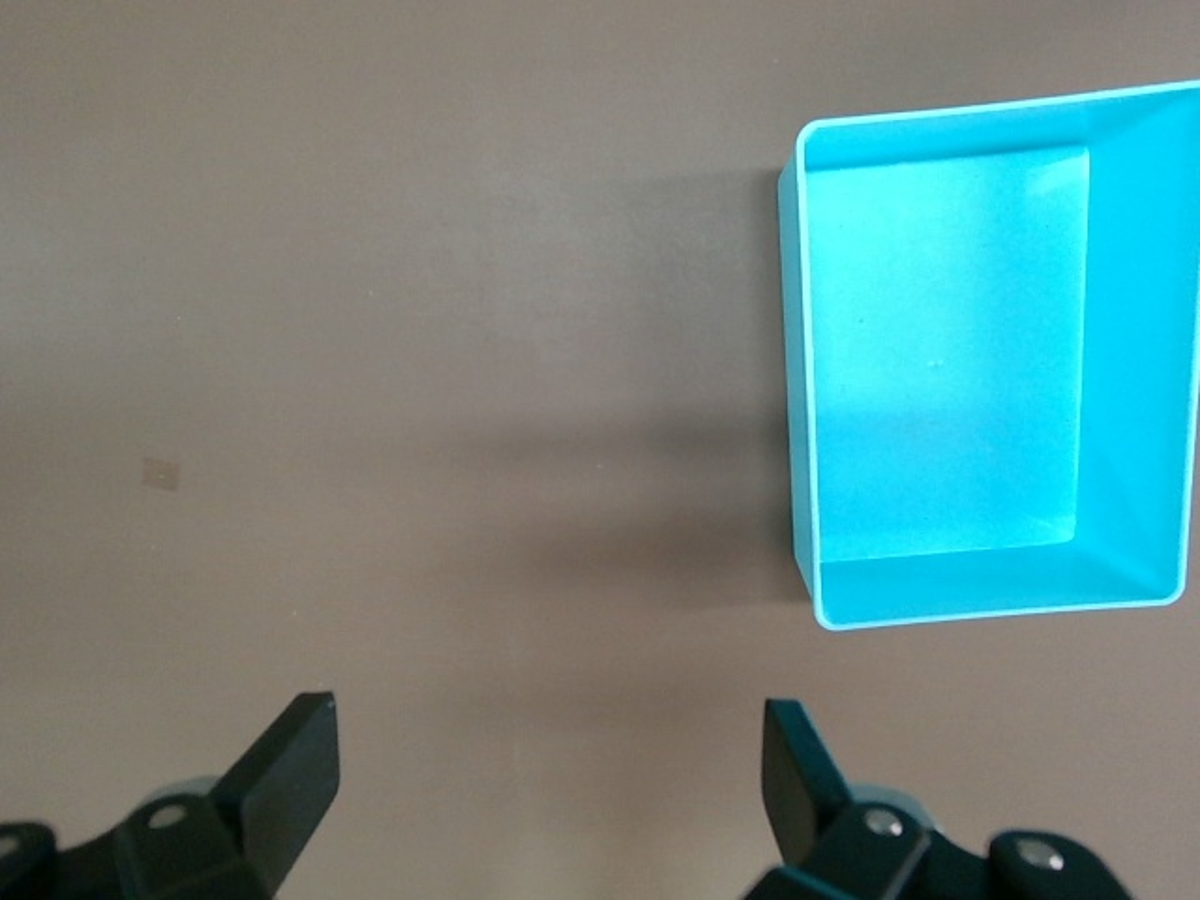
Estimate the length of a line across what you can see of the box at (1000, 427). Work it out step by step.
Actual span ≈ 32.3 cm
Edge pixels: (987, 105), (1009, 613)
Span in the image = √((1009 − 987)² + (613 − 105)²) = 508 px
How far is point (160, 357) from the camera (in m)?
0.555
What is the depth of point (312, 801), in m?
0.137
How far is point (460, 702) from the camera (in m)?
0.603
